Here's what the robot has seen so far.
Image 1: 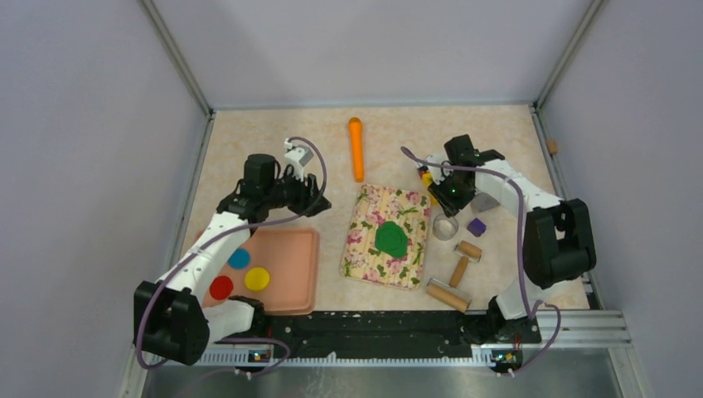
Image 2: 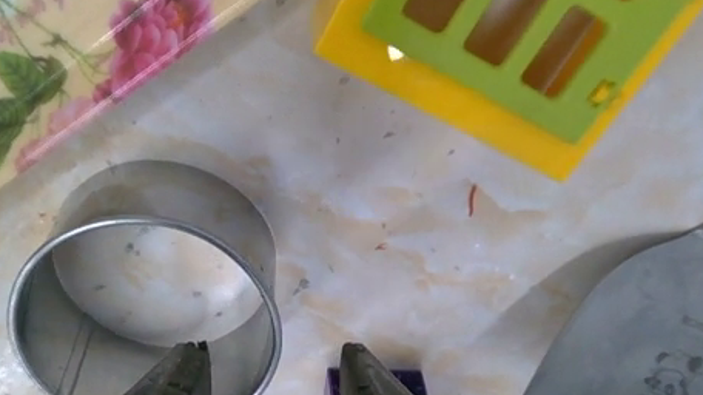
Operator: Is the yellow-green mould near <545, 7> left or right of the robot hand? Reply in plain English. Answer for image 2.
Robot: Confirmed: right.
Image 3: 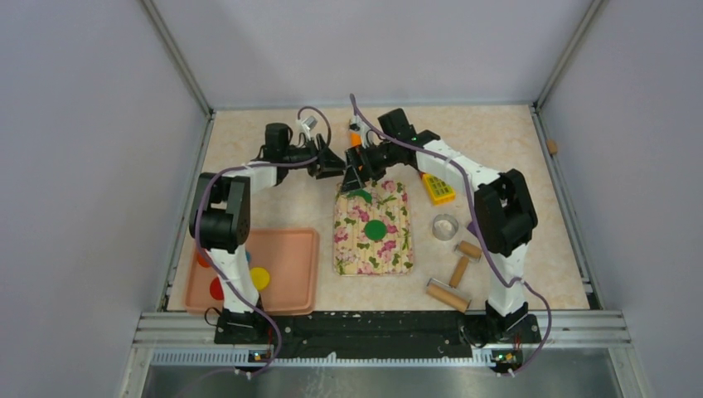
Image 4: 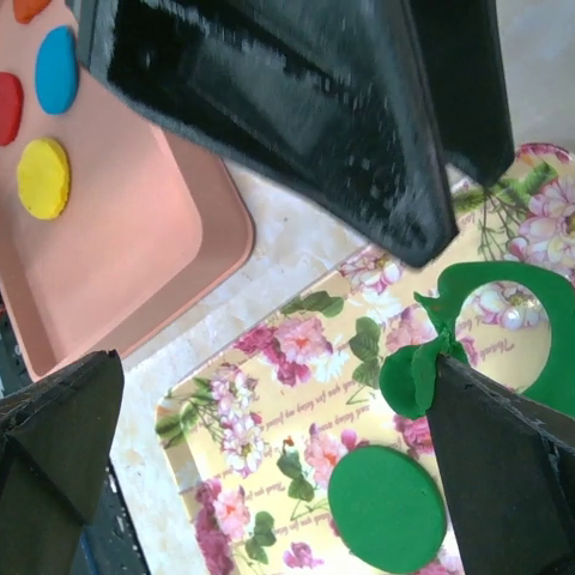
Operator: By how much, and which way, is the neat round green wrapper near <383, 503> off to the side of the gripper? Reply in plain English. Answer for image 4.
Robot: Best guess: 5.6 cm right.
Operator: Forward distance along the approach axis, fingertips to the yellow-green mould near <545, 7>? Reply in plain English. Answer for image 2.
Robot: The yellow-green mould near <545, 7> is 3.8 cm ahead.
